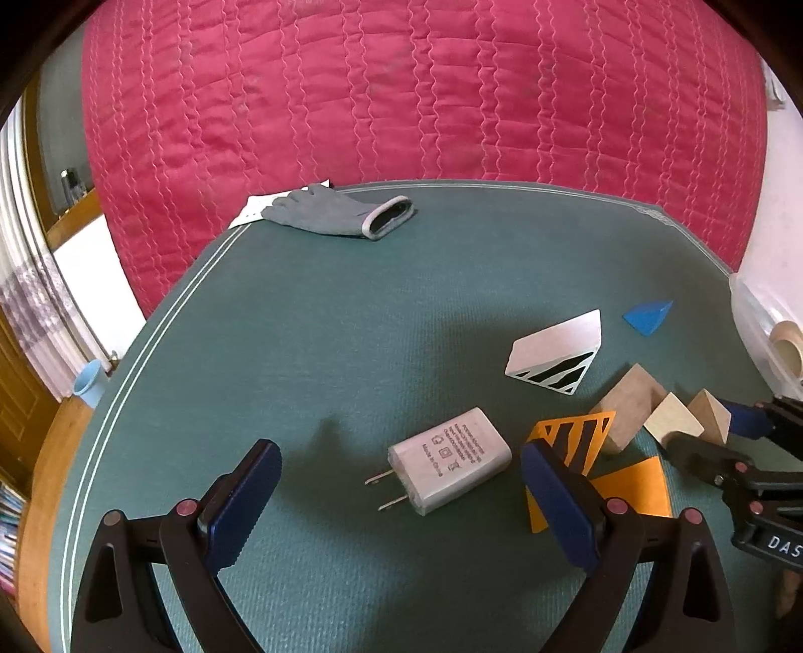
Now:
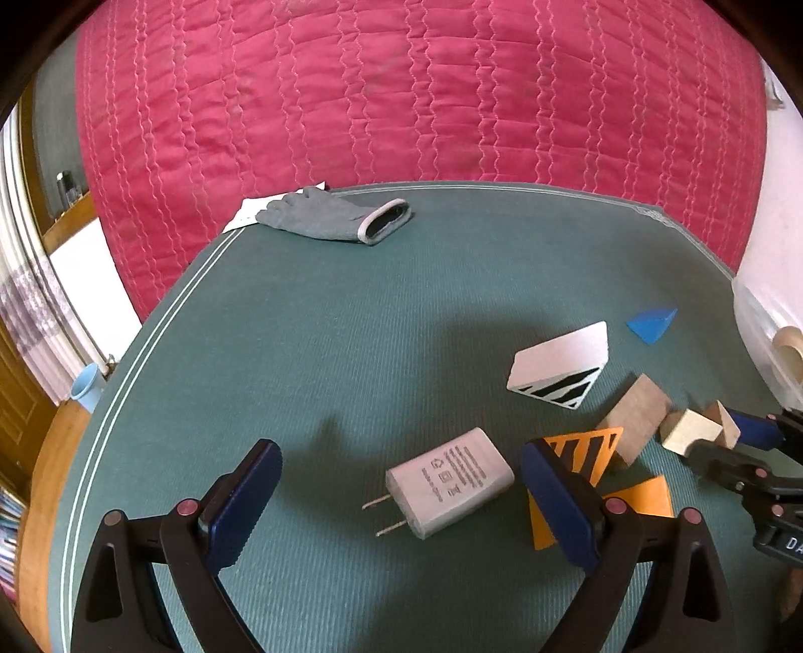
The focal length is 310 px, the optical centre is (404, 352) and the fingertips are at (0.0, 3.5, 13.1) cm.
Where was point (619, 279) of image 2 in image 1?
[617, 274]
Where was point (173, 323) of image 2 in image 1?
[179, 316]
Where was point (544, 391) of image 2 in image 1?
[540, 376]
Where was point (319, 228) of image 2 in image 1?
[324, 224]
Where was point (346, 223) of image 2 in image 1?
[350, 219]
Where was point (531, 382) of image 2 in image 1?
[528, 367]
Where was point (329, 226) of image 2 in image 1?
[334, 222]
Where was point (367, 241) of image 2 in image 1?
[371, 237]
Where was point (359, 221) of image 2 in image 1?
[362, 217]
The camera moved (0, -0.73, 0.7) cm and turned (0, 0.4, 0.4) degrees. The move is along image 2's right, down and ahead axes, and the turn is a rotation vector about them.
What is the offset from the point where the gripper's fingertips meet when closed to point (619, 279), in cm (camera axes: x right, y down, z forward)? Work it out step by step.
In image 1: (617, 274)
Lens distortion: too large to triangulate
Depth by eye: about 23.1 cm
Right of the camera: about 20.0 cm
Down from the camera: about -6.8 cm
Offset = (right, down, depth) - fingertips = (20.0, -6.8, 23.1) - (0.0, 3.5, 13.1) = (20.0, -10.3, 10.0) cm
Would closing now pinch that exact spot? no
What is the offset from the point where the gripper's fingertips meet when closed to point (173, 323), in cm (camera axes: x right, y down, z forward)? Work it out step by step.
In image 1: (179, 316)
Lens distortion: too large to triangulate
Depth by eye: about 22.6 cm
Right of the camera: about -21.2 cm
Down from the camera: about -2.7 cm
Offset = (right, down, depth) - fingertips = (-21.2, -2.7, 22.6) - (0.0, 3.5, 13.1) = (-21.2, -6.2, 9.5) cm
Would closing now pinch that exact spot? no
